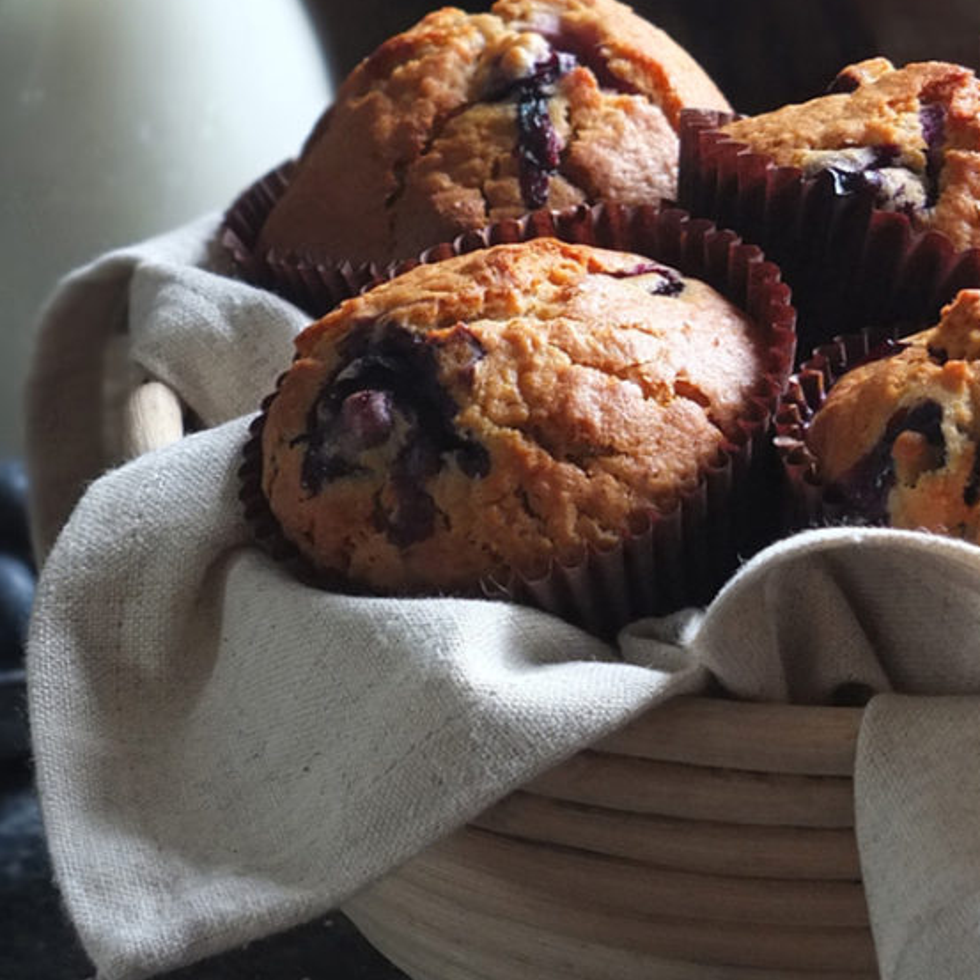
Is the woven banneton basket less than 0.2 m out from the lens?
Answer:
no
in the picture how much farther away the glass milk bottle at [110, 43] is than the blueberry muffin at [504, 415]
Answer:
about 0.217 m
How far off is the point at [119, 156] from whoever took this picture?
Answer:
about 0.702 m
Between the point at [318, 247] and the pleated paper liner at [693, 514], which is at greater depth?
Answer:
the point at [318, 247]
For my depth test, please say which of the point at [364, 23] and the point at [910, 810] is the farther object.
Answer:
the point at [364, 23]
